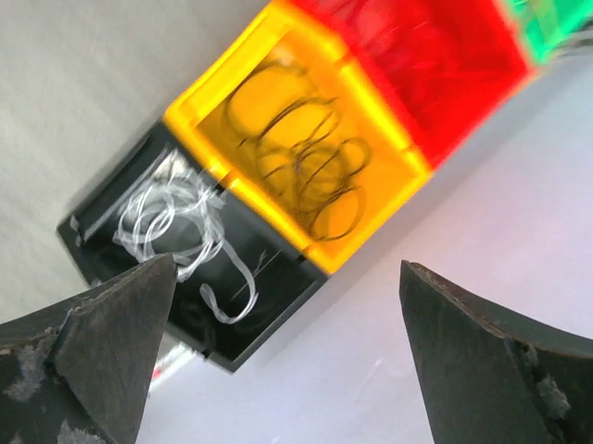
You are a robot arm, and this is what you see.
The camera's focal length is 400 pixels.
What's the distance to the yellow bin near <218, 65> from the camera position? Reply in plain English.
Approximately 29.4 cm.

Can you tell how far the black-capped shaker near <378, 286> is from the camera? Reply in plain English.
I can't answer that: there isn't a black-capped shaker in the photo.

